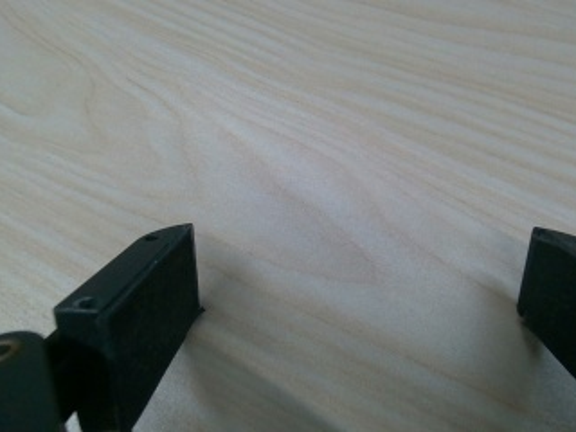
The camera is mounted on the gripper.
1. I'd like the distance from the camera to pixel (x=107, y=98). Use a full sentence.
Along the camera's viewing axis, pixel (x=107, y=98) is 14.3 cm out.
2. How much distance lies between pixel (x=418, y=215) and pixel (x=326, y=26), point to point? Use a full sentence.
The distance separating pixel (x=418, y=215) and pixel (x=326, y=26) is roughly 9.0 cm.
3. camera distance: pixel (x=400, y=324) less than pixel (x=326, y=26)?
Yes
4. From the camera's point of view, is pixel (x=243, y=339) more than 7 cm away?
Yes
5. Compute the depth of pixel (x=254, y=303) in camera coordinates. Use a full sentence.
The distance from the camera to pixel (x=254, y=303) comes out to 10.3 cm.
